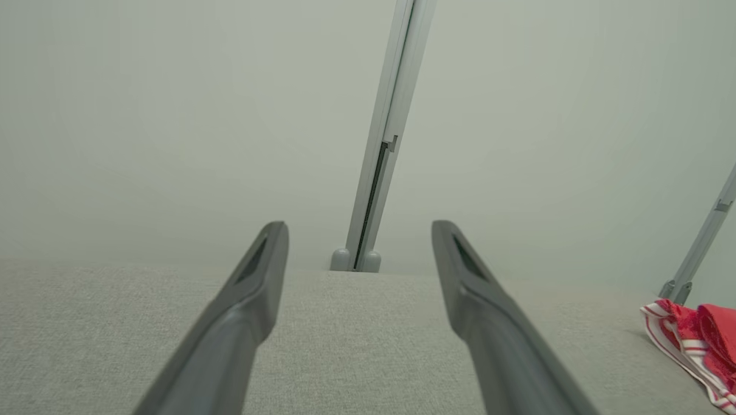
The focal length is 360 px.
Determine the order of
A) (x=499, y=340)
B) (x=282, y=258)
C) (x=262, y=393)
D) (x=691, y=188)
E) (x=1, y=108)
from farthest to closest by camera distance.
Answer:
(x=691, y=188)
(x=1, y=108)
(x=262, y=393)
(x=282, y=258)
(x=499, y=340)

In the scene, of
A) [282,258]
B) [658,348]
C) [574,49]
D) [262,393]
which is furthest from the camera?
[574,49]

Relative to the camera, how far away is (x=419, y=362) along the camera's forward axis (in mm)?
315

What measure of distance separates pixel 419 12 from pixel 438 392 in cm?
61.5

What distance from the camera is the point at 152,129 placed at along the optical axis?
2.016 ft

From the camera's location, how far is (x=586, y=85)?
0.77 meters

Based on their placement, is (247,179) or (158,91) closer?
(158,91)

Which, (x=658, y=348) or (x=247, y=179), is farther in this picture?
(x=247, y=179)

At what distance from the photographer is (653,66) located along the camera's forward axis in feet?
2.58

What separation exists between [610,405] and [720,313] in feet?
0.65

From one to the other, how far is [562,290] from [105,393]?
1.860ft

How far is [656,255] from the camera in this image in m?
1.00

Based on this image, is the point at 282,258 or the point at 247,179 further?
the point at 247,179

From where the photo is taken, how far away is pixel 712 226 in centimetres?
97.4

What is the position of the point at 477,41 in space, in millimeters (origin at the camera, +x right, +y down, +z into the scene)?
(210, -318, 687)

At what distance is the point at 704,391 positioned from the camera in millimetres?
365

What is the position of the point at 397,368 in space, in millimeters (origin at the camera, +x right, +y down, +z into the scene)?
(25, 136, 303)

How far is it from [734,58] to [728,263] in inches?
22.15

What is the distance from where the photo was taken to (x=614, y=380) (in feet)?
1.14

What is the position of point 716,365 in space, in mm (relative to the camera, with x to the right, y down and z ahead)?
(374, 169, 368)

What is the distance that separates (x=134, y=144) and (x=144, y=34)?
0.596 ft

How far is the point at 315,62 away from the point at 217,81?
0.558 ft

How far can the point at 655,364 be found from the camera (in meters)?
0.39
